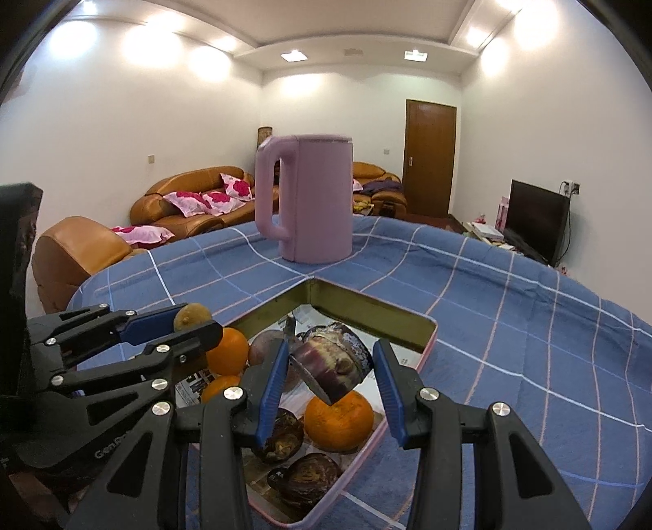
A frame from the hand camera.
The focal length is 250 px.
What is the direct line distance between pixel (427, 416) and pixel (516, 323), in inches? 11.8 inches
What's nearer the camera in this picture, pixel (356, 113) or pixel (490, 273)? Pixel (490, 273)
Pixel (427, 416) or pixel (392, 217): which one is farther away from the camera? Pixel (392, 217)
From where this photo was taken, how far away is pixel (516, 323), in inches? 10.4 inches
